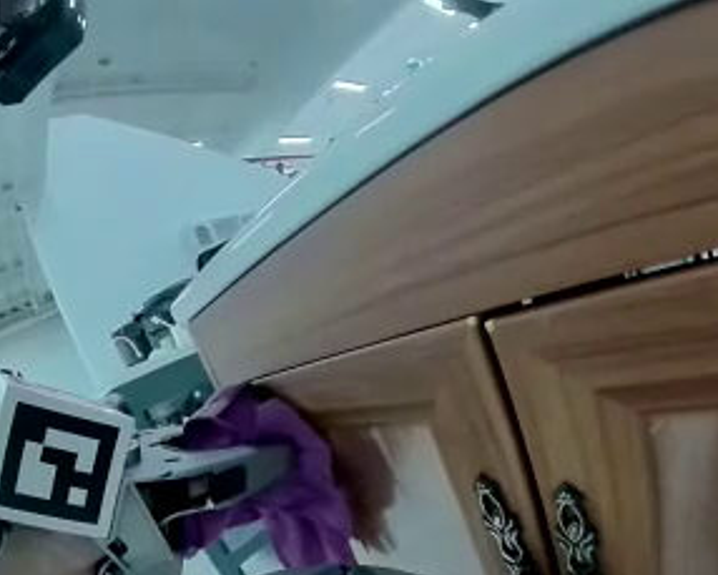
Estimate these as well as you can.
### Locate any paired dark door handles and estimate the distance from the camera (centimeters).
[576, 536], 13.5 cm

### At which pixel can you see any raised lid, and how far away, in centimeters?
raised lid not visible

